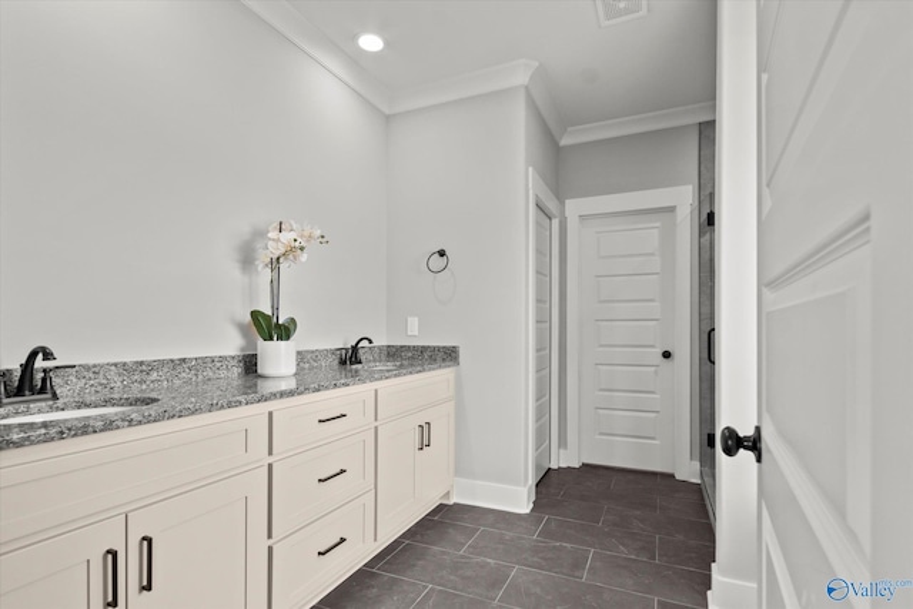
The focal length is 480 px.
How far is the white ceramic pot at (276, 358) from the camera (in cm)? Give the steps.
Edge pixels: (256, 359), (297, 359)
Real span ≈ 17.6 cm
Apparent span = 297 - 256 = 41 px
Distance = focal length * real span / apparent span = 480 * 17.6 / 41 = 206.0 cm
